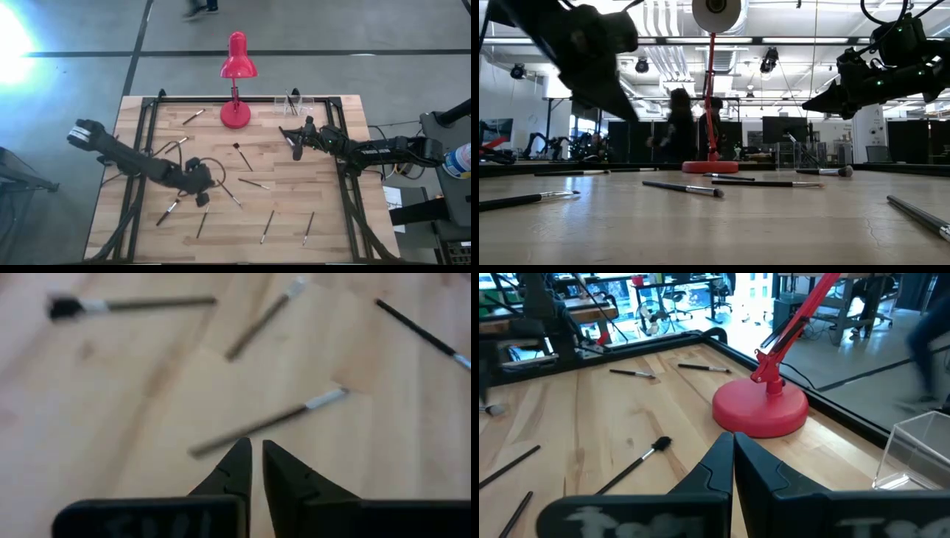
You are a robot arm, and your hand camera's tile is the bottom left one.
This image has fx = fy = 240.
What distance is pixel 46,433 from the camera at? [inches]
6.3 inches

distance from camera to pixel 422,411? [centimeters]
23.0 centimeters

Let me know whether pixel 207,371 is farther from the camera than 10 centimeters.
yes

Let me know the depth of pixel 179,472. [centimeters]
16.8 centimeters

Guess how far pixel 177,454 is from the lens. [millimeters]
173 millimeters

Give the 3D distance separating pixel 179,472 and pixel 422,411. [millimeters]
233 millimeters

